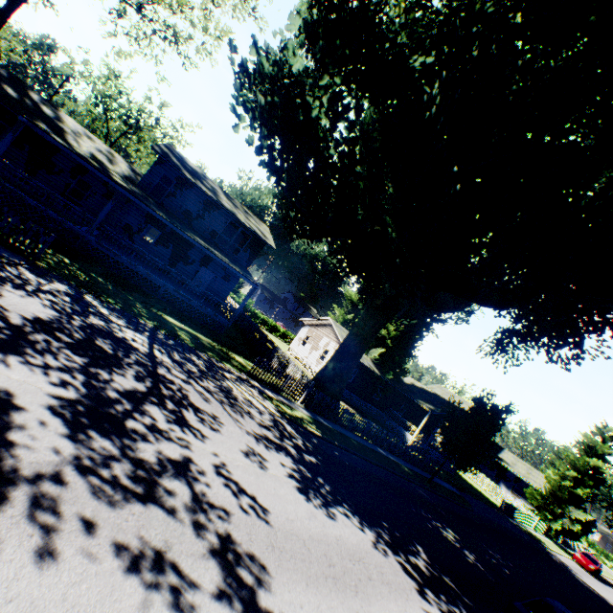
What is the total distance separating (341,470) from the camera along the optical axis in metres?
12.6

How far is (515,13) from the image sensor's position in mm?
12539

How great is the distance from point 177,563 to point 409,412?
3827cm

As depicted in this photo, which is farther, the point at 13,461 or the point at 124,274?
the point at 124,274

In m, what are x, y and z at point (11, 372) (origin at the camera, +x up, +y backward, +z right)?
(-1.25, -5.83, -5.62)

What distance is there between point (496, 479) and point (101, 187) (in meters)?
60.2

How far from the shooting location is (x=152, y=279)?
19594 mm

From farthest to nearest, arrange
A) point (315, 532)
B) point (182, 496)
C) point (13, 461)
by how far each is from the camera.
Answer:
point (315, 532) > point (182, 496) > point (13, 461)

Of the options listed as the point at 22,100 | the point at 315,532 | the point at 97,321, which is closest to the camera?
the point at 315,532

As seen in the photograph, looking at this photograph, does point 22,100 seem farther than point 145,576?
Yes

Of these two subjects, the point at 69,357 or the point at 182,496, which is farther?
the point at 69,357

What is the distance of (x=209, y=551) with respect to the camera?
198 inches

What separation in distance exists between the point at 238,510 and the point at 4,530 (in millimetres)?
3913

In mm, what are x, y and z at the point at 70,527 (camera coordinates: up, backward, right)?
(-2884, -4004, -3084)

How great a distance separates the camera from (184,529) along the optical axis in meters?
5.11

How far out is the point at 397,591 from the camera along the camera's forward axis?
735 cm

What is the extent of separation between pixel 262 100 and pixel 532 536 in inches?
1653

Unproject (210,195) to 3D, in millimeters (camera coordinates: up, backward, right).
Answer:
(8392, -23250, -7302)

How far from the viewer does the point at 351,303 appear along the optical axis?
152 feet

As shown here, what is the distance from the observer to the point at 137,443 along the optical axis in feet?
20.6

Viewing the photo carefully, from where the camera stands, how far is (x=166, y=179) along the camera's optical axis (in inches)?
914

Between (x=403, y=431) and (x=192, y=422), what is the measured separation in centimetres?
3038

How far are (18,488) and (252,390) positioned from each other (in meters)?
10.8
